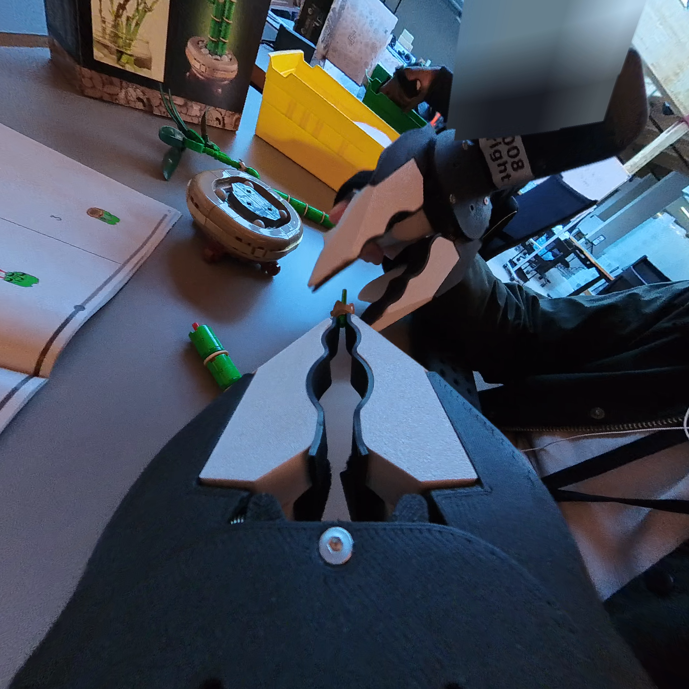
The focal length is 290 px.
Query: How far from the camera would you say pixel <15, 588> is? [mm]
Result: 113 mm
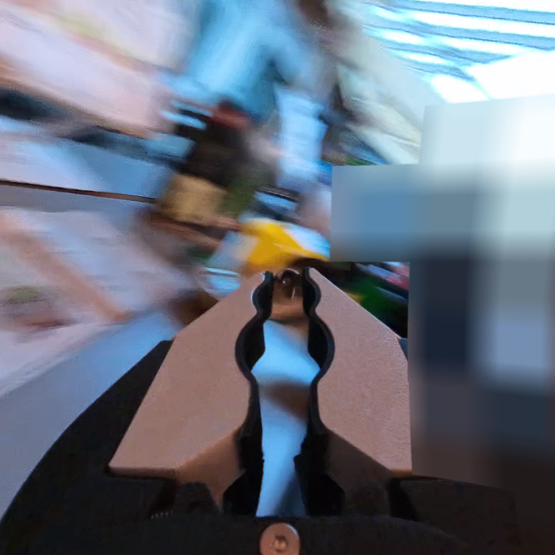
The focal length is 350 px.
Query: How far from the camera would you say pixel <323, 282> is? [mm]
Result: 123 mm
